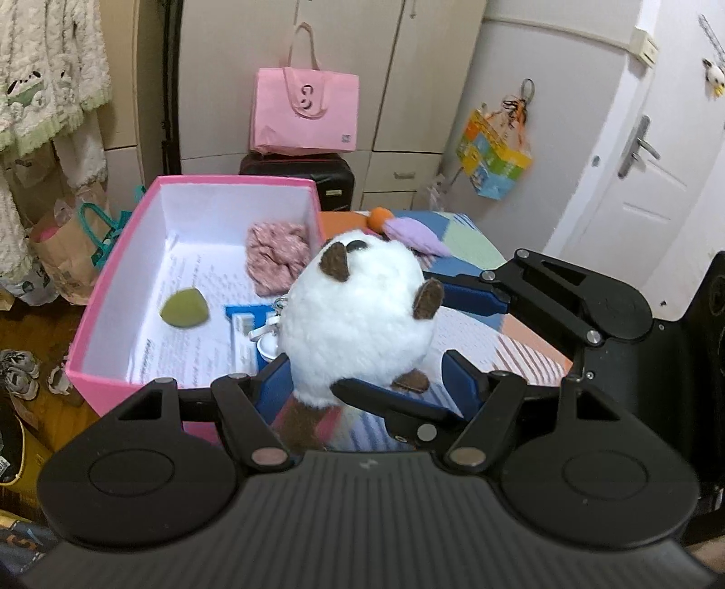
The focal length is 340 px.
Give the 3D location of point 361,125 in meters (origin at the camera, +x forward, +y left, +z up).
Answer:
(1.122, 0.016, 0.550)

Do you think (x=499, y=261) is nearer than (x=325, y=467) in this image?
No

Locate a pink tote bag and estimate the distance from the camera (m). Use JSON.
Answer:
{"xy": [306, 113], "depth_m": 0.900}

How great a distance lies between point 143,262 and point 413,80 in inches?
43.36

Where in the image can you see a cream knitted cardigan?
(50, 76)

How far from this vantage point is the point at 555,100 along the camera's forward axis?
0.791m

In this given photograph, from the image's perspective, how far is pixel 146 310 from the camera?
32.3 centimetres

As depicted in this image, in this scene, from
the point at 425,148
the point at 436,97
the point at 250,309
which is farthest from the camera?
the point at 425,148

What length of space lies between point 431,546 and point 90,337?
0.873 ft

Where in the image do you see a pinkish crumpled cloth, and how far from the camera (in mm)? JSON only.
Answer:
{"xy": [279, 253], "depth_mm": 386}

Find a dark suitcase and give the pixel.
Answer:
(318, 175)

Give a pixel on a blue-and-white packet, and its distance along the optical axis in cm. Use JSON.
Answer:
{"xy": [243, 330], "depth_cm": 31.8}

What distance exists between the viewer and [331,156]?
1041 millimetres

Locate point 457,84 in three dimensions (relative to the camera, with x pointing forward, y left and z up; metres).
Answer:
(1.130, -0.355, 0.763)

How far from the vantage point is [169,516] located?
0.124 feet

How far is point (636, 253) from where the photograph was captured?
1096 mm

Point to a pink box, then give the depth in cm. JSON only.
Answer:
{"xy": [114, 253], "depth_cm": 24.3}

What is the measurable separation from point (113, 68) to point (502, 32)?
1.349m

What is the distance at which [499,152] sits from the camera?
3.019 feet

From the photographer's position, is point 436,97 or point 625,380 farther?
point 436,97

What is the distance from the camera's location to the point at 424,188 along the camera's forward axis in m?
1.383

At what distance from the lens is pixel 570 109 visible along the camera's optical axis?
75.1cm

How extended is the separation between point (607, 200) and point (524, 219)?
11.66 inches
